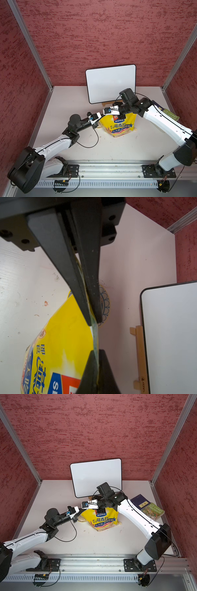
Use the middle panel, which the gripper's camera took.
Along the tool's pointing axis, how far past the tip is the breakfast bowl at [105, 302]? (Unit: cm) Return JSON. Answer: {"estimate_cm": 21.0}
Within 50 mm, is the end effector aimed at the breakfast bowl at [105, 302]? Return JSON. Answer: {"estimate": false}
